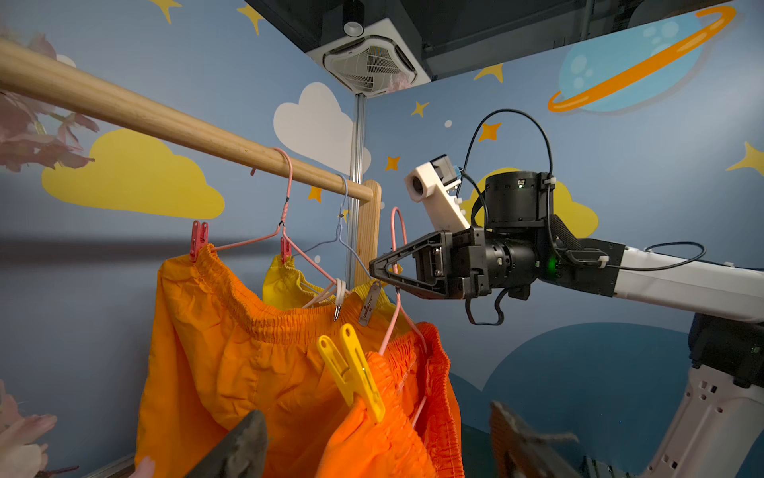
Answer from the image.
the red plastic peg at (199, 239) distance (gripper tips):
38.4 centimeters
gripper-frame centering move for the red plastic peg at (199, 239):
25.0 centimeters to the left, 5.9 centimeters down
